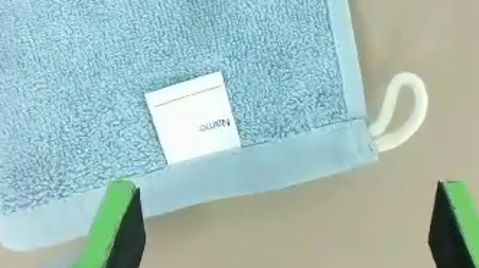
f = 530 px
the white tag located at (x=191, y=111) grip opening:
31 mm
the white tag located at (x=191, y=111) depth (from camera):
209 mm
